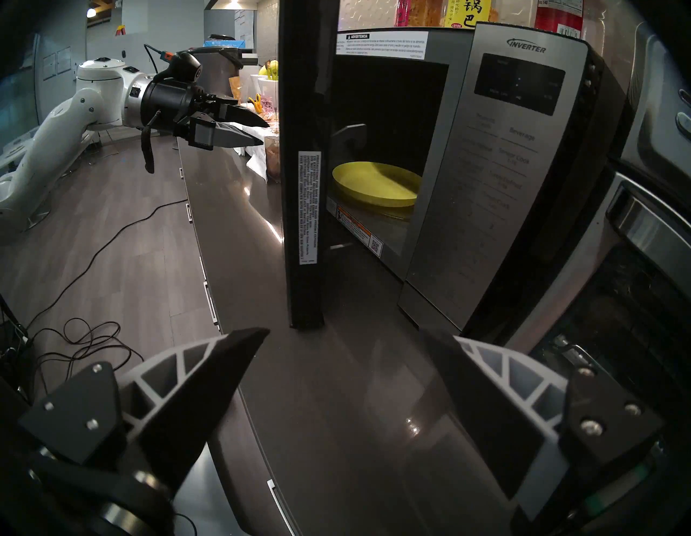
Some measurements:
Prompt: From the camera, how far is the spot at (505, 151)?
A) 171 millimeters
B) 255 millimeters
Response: A) 171 millimeters

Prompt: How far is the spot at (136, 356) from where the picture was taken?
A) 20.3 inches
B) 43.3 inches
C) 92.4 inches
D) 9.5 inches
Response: B) 43.3 inches

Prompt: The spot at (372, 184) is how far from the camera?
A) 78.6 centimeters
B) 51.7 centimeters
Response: B) 51.7 centimeters

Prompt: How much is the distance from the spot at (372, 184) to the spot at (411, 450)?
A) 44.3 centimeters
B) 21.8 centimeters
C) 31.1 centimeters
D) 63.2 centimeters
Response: A) 44.3 centimeters

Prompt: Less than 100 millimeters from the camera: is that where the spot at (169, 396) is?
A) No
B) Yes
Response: B) Yes

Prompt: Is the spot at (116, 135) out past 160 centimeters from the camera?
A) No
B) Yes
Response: B) Yes

